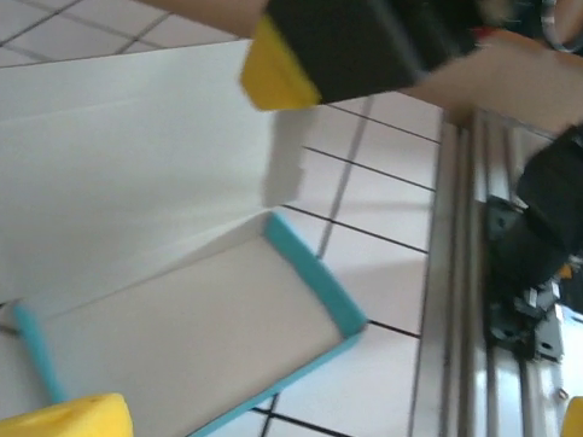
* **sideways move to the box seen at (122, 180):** left by 13.7 centimeters
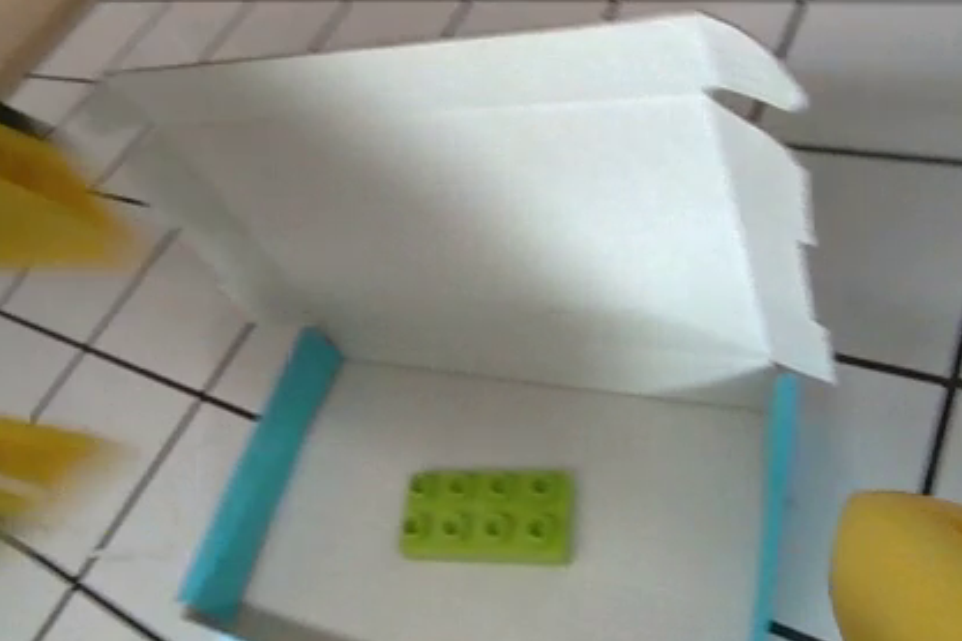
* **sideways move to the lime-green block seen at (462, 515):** right by 3.5 centimeters
